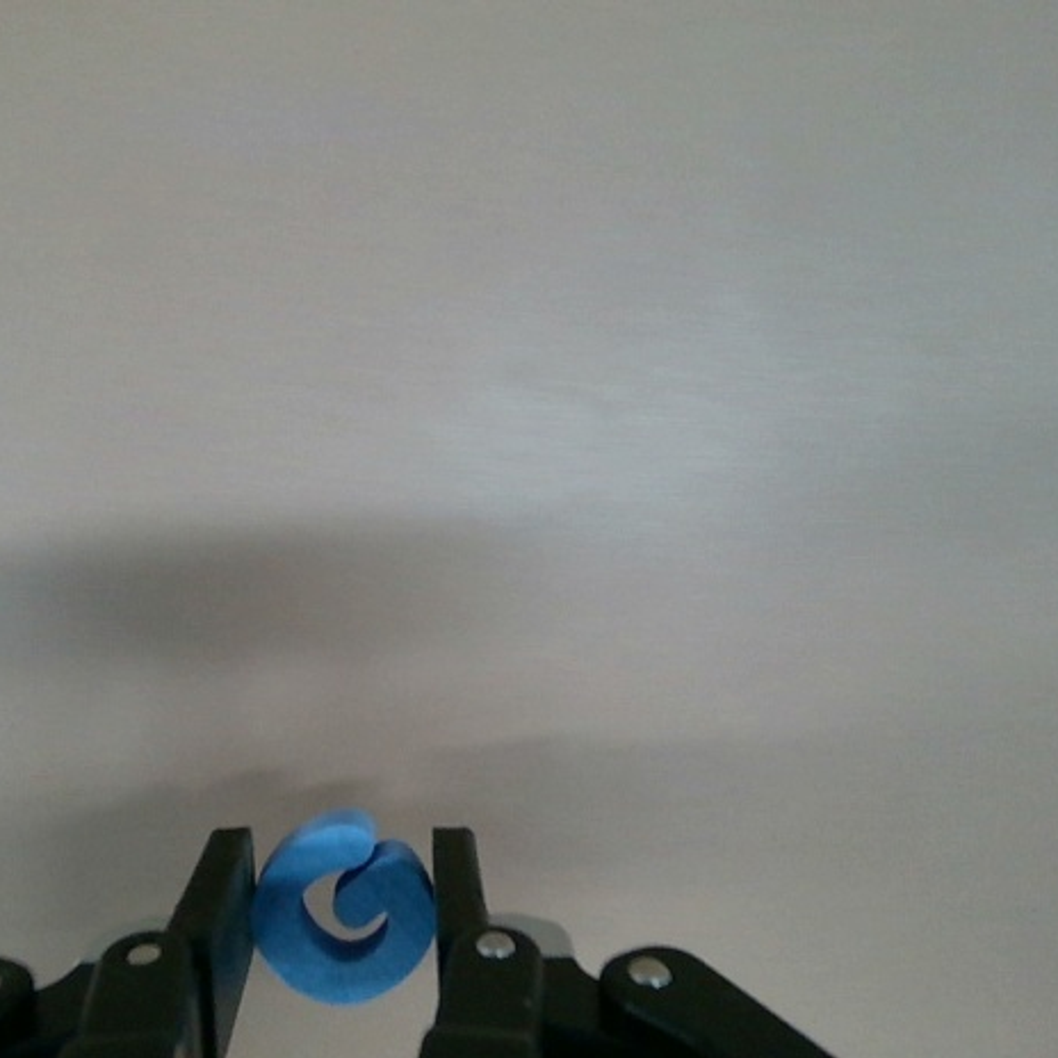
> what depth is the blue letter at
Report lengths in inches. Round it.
6
